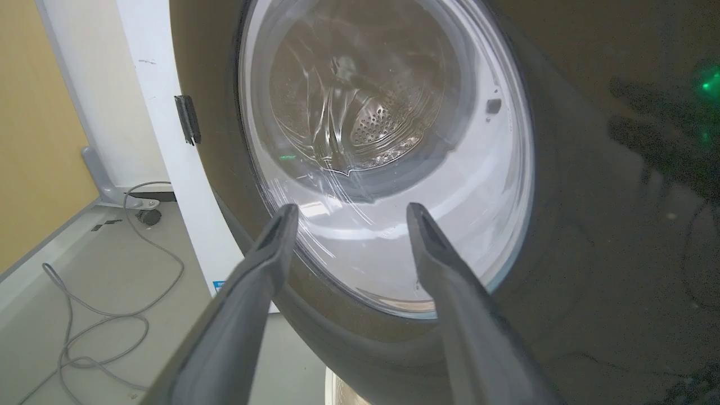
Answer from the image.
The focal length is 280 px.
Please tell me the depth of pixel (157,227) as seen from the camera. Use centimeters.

90.6 centimetres

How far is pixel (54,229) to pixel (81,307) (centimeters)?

27.5 centimetres

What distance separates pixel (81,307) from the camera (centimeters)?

64.2 centimetres

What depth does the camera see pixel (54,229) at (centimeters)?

74.2 centimetres

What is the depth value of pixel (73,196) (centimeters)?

80.0 centimetres

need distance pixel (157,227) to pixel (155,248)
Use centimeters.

11.3 centimetres

